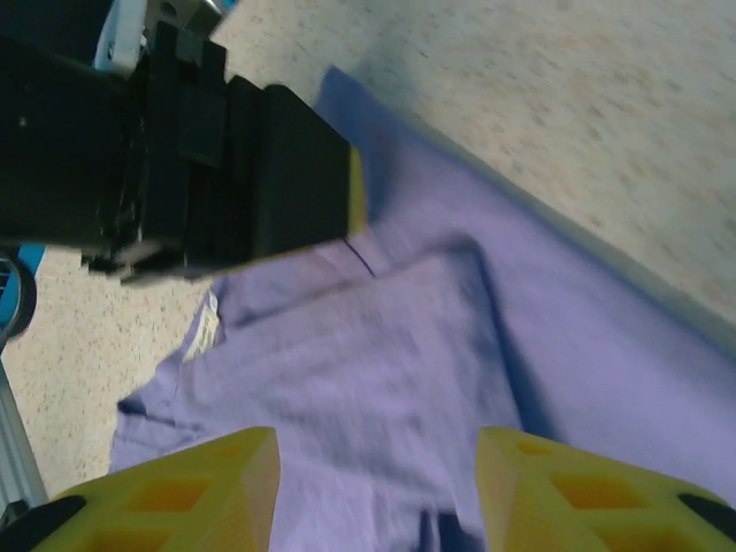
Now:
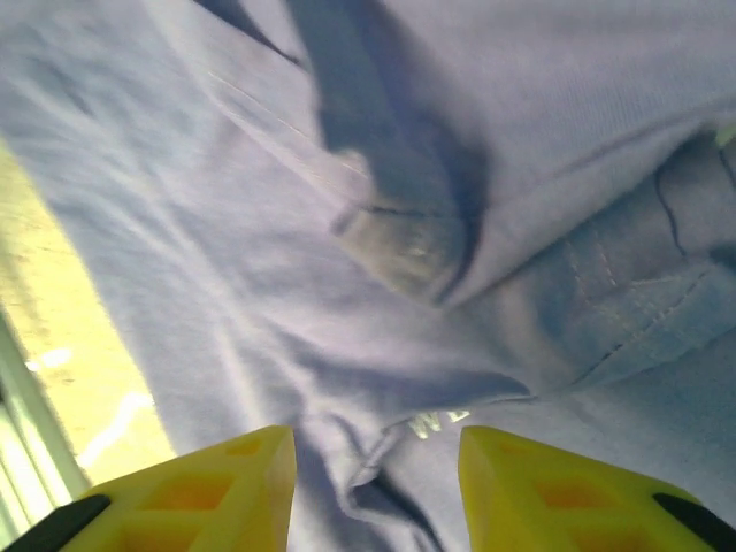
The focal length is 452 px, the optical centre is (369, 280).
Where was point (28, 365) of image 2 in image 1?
out of view
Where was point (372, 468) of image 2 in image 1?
out of view
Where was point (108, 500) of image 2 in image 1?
on the gripper
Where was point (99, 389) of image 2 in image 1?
out of view
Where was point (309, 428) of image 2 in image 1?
out of view
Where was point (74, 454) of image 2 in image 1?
out of view
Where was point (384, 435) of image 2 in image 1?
out of view
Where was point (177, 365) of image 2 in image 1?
out of view
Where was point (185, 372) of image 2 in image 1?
out of view
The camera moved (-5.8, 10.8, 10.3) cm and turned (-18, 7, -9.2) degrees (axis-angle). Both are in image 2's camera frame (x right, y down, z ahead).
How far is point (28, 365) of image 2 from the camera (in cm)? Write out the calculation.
In image 1: out of view, so can't triangulate
Estimated depth ≈ 22.6 cm
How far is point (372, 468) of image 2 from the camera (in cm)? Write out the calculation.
In image 1: out of view, so can't triangulate
Estimated depth ≈ 14.0 cm
